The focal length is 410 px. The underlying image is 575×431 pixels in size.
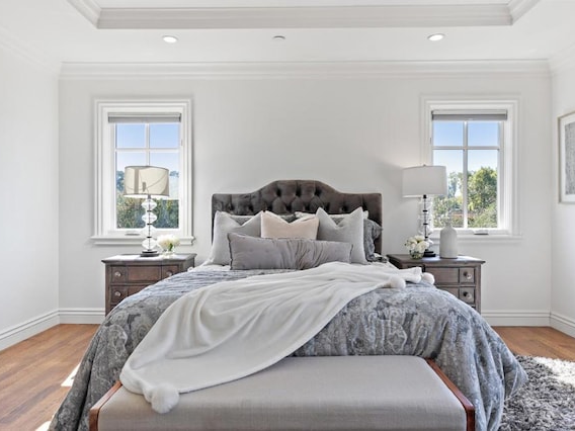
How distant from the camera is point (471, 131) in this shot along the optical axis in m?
4.33

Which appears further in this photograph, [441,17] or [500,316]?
[500,316]

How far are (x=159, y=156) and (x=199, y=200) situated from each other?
0.68m

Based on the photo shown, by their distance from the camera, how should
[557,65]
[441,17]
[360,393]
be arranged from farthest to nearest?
[557,65]
[441,17]
[360,393]

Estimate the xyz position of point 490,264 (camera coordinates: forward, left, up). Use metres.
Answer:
(4.20, -2.06, -0.50)

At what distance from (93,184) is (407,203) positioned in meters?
3.23

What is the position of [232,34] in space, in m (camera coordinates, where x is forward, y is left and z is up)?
(3.53, 0.47, 1.55)

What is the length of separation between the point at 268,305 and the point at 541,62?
3950mm

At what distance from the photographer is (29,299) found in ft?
12.6

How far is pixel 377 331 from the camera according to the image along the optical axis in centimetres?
189

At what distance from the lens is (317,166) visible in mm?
4227

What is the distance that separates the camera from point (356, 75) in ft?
13.8

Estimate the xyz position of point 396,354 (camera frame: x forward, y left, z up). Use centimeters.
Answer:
(187, -49, -63)

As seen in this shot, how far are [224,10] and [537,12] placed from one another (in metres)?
2.42

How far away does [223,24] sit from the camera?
3.42 m

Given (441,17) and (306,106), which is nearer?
(441,17)

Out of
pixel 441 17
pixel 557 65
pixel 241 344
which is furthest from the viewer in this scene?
pixel 557 65

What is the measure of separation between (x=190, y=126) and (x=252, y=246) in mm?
1860

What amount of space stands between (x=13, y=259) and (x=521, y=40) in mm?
4886

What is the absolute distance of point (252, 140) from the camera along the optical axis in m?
4.23

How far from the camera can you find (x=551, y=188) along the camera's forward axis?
164 inches

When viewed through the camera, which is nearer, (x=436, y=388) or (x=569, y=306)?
(x=436, y=388)

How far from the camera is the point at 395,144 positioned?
421cm
